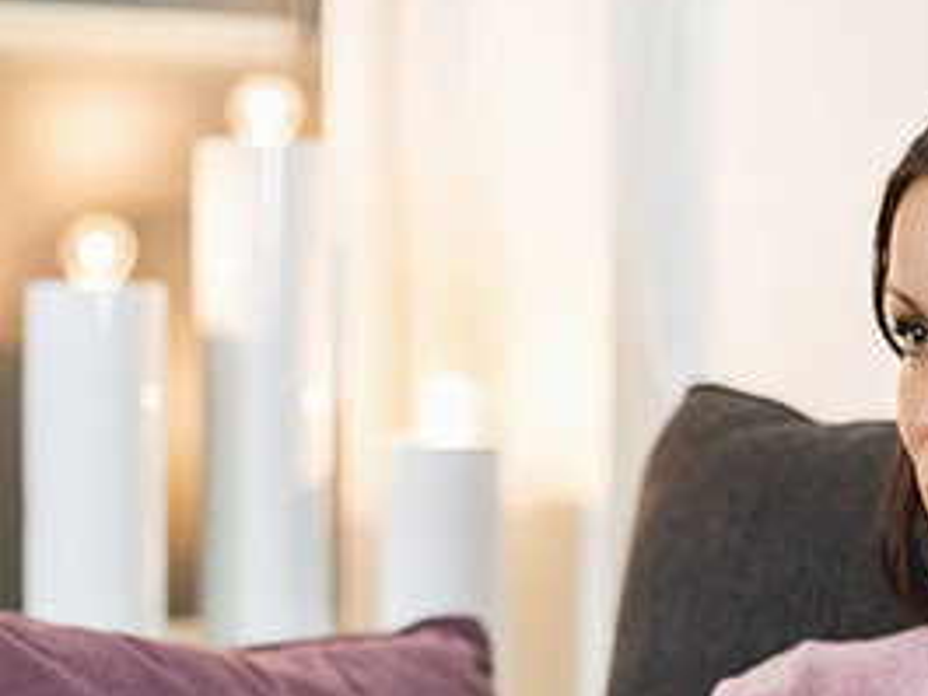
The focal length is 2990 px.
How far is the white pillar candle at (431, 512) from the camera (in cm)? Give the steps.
Endpoints: (437, 373), (437, 619)
Physical size ≈ 23.9 cm
Size in the image = 619 - 373 = 246 px
Depth = focal length · physical size / size in the image = 2990 · 23.9 / 246 = 290.5 cm
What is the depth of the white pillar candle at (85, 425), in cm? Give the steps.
Endpoints: (95, 216), (92, 629)
Physical size ≈ 40.3 cm
Size in the image = √((95 - 92)² + (629 - 216)²) = 413 px
Depth = focal length · physical size / size in the image = 2990 · 40.3 / 413 = 291.8 cm
